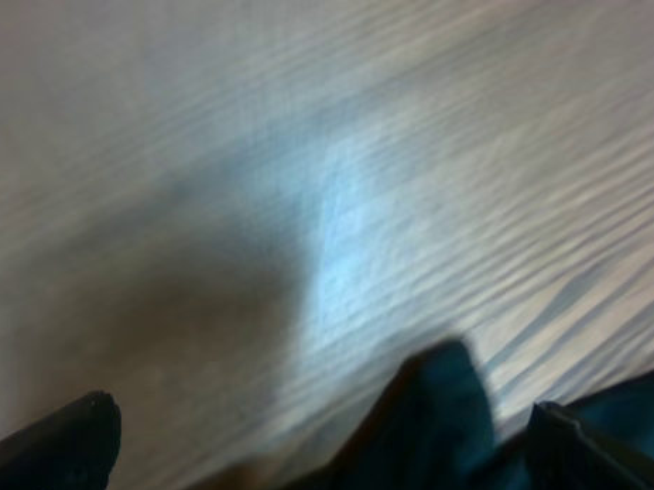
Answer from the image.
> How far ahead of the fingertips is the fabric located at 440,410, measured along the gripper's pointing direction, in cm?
4.4 cm
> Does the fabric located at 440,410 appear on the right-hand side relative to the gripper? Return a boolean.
true
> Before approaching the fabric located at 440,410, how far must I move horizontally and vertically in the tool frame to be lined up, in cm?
3.9 cm to the right; 4.2 cm down
